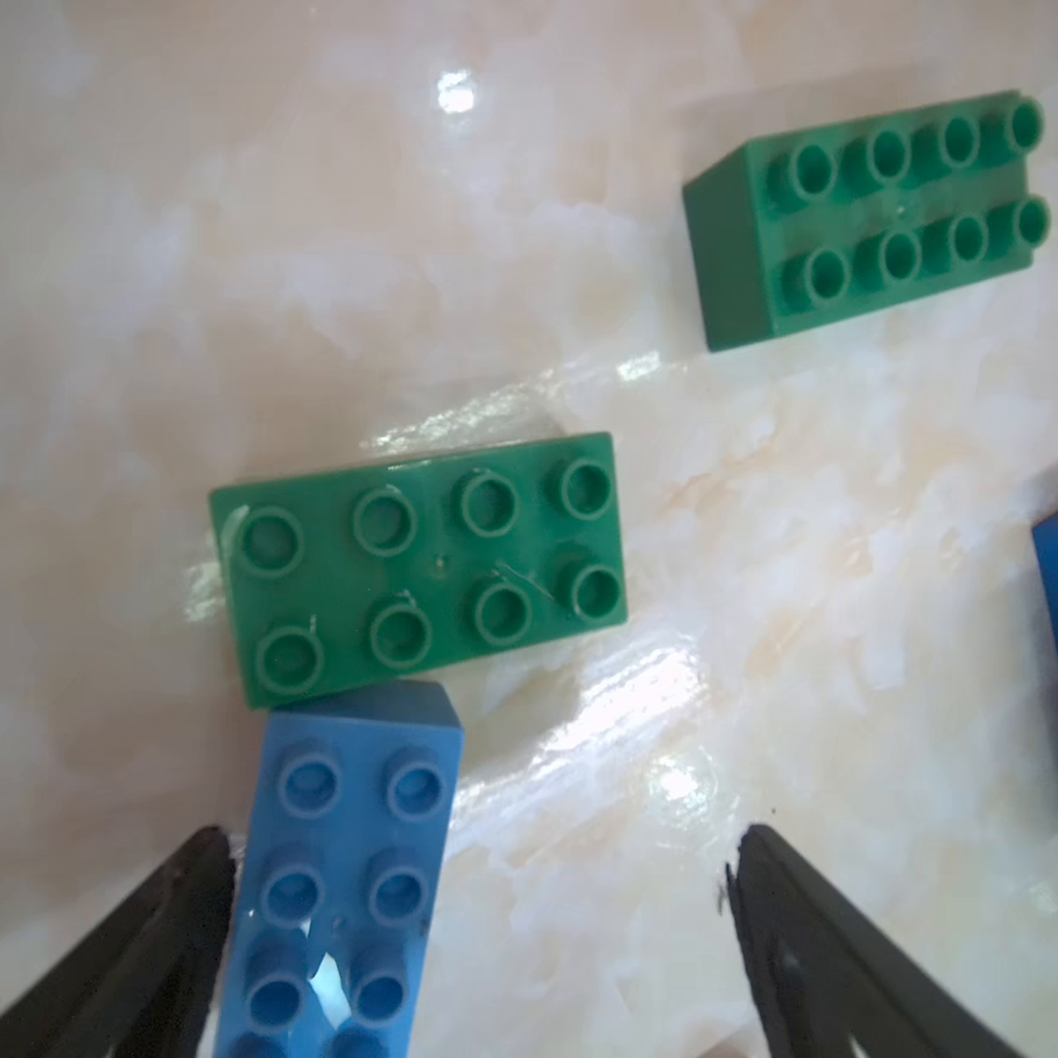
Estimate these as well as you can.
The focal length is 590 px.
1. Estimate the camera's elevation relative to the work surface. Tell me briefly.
It's 11 centimetres up.
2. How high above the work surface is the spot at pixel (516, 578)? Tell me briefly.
Its height is 2 centimetres.
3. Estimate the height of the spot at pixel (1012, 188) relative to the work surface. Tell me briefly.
Its height is 2 centimetres.
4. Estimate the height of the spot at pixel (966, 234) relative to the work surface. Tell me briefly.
Its height is 2 centimetres.
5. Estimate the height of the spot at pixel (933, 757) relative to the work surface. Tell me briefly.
It's 0 centimetres up.
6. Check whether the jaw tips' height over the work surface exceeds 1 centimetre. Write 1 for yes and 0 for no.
1.
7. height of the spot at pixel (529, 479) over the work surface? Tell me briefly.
Its height is 2 centimetres.
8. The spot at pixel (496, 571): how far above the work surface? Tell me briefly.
It's 2 centimetres up.
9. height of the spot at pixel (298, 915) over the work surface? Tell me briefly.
It's 3 centimetres up.
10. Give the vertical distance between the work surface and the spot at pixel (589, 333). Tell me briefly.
It's 0 centimetres up.
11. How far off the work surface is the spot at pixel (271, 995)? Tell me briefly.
Its height is 3 centimetres.
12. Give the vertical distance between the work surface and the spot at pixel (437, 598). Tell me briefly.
Its height is 2 centimetres.
